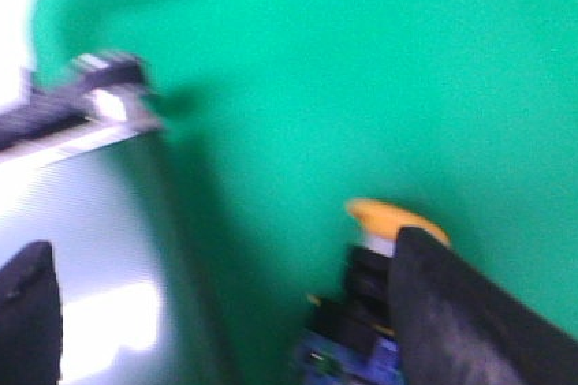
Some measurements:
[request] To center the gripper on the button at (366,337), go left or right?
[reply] Right, as far as I can tell.
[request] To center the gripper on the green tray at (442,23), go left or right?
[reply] Right, as far as I can tell.
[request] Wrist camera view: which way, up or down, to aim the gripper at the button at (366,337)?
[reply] Down, as the camera sees it.
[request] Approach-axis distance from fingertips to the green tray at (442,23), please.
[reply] 19.7 cm in the pointing direction.
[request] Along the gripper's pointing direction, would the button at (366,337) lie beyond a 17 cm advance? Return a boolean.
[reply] False
